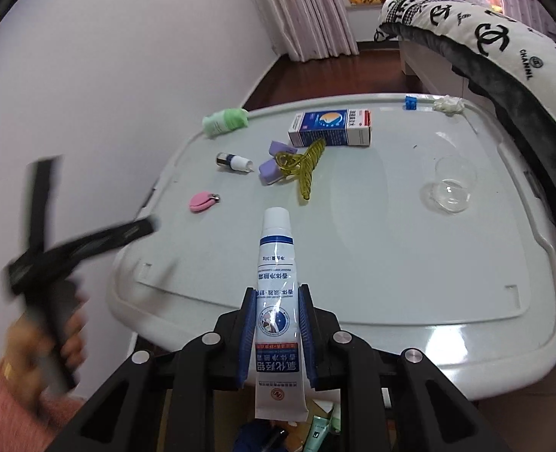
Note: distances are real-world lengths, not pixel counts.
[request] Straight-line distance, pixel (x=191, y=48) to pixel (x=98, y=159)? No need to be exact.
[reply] 65 cm or so.
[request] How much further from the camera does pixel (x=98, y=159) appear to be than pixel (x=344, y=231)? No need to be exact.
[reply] Around 24 cm deeper.
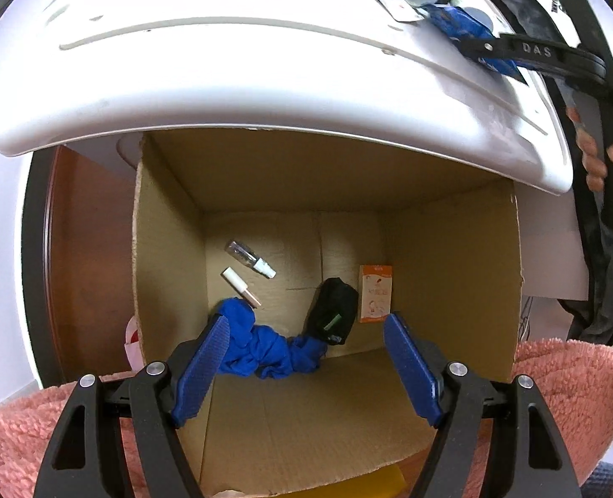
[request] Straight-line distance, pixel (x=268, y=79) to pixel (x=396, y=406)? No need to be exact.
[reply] 36 cm or so.
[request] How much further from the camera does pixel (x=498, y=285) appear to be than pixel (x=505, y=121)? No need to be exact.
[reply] Around 9 cm deeper.
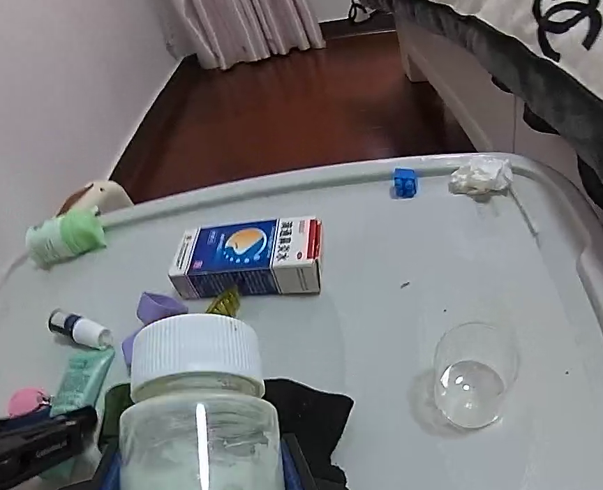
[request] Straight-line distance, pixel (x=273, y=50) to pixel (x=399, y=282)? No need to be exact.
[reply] 183 cm or so.
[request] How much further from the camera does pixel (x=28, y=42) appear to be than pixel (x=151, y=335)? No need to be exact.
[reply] Around 75 cm deeper.
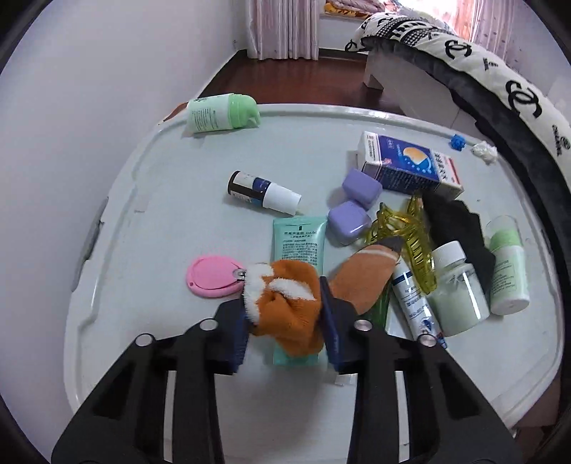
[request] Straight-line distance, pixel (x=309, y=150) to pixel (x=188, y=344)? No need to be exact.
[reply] 22 cm or so.
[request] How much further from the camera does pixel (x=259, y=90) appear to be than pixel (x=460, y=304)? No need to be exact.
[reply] Around 99 cm deeper.
